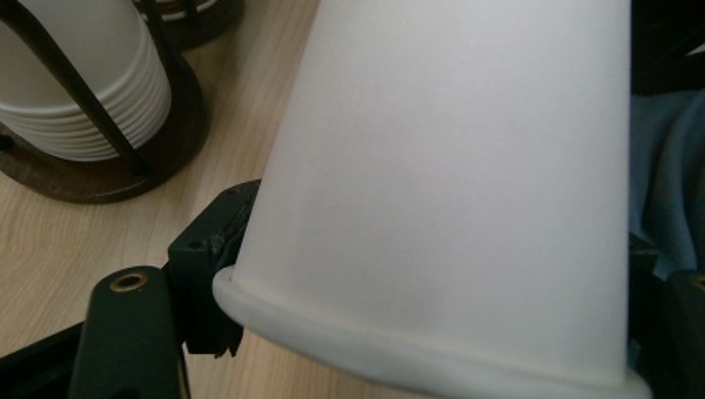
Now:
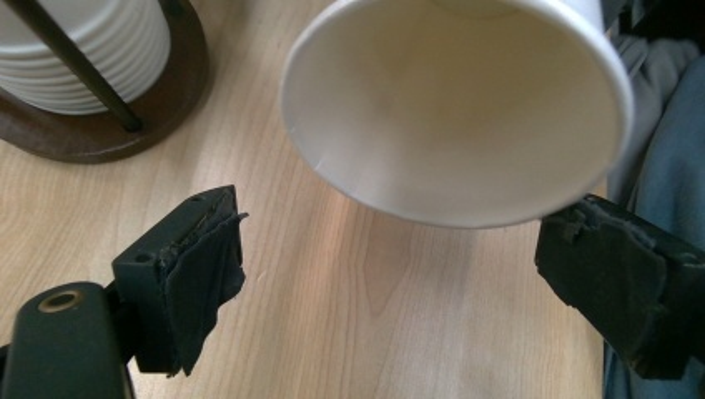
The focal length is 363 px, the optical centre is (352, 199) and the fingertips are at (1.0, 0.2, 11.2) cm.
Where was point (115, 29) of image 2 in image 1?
[131, 89]
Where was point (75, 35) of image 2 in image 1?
[101, 96]
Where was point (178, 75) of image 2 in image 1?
[178, 125]
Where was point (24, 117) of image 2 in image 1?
[42, 165]
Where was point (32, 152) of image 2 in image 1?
[48, 195]
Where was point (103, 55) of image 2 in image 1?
[120, 111]
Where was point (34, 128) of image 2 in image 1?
[51, 174]
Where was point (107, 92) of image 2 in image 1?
[120, 140]
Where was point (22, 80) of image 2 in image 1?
[48, 134]
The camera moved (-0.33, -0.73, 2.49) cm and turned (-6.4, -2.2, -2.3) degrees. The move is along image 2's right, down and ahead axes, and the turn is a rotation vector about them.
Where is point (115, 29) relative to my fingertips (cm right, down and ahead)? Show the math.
In image 1: (131, 89)
Lens distortion: small
Corrected for the turn = (131, 89) rotated by (6.4, 2.2, 2.3) degrees = (146, 37)
Parallax in x = 146 - 115 = 31 px
Pixels from centre = 146 - 352 = -206 px
Depth = (focal length * move right - pixels from centre * move ahead) / parallax = (363 * (-0.33) - (-206) * 2.49) / 31 = (-119.79 - (-512.94)) / 31 = 393.15 / 31 = 12.7 cm
Right of the camera: about -8.4 cm
Down from the camera: about -6.1 cm
Offset = (right, down, depth) - fingertips = (-8.4, -6.1, 12.7) - (1.0, 0.2, 11.2) = (-9.4, -6.3, 1.5) cm
Would the fingertips close on that exact spot? no
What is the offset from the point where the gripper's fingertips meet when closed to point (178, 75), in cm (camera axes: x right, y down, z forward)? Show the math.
In image 1: (178, 125)
Lens distortion: small, but there's too little parallax to triangulate reliably
Depth by eye: about 17.4 cm
Right of the camera = (x - centre x) * depth / focal length = (178 - 352) * 17.4 / 363 = -8.3 cm
Down from the camera = (y - centre y) * depth / focal length = (75 - 199) * 17.4 / 363 = -5.9 cm
Offset = (right, down, depth) - fingertips = (-8.3, -5.9, 17.4) - (1.0, 0.2, 11.2) = (-9.3, -6.1, 6.2) cm
Would the fingertips close on that exact spot? no
